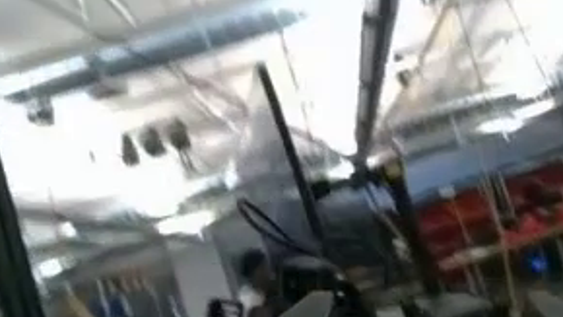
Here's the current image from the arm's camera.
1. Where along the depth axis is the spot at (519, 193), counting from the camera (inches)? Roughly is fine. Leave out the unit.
216
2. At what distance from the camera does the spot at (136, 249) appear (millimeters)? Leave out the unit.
5519
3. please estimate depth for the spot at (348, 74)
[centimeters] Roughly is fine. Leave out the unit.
525
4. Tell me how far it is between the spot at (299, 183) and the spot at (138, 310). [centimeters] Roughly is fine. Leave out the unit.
447
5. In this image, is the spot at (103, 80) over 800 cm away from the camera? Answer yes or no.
no
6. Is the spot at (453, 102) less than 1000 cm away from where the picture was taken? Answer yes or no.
yes
